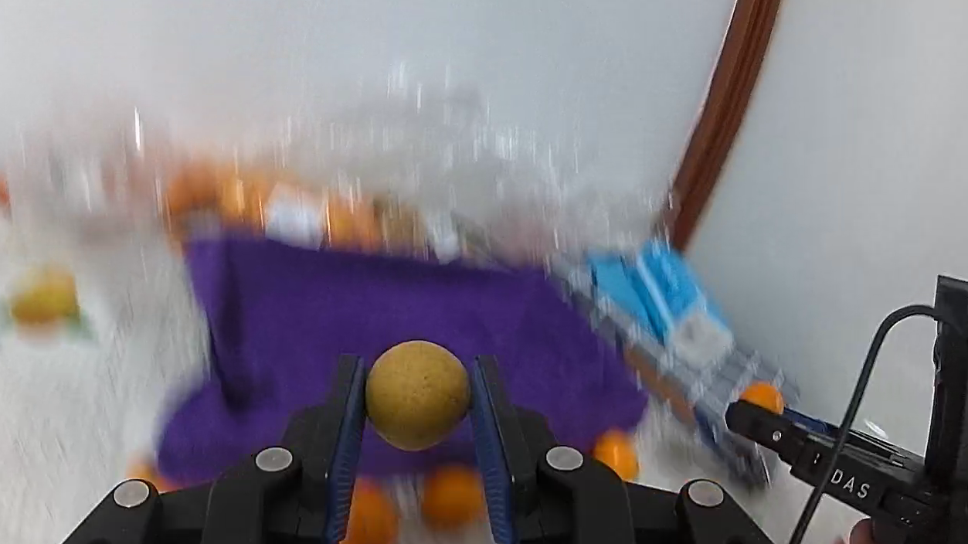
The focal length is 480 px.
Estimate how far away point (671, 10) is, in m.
0.59
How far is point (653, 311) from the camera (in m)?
0.50
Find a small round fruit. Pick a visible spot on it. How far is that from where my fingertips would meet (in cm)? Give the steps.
Where the fingertips would meet: at (415, 371), depth ≈ 13.1 cm
Small round fruit: at (417, 394), depth ≈ 10.7 cm
Forward = object depth - fingertip depth = 10.7 - 13.1 = -2.4 cm
Right of the fingertips ≈ 0.1 cm
Down from the fingertips ≈ -0.1 cm
Straight-line distance = √(forward² + right² + down²) = √((-2.4)² + 0.1² + (-0.1)²) = 2.4 cm
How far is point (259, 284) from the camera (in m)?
0.37
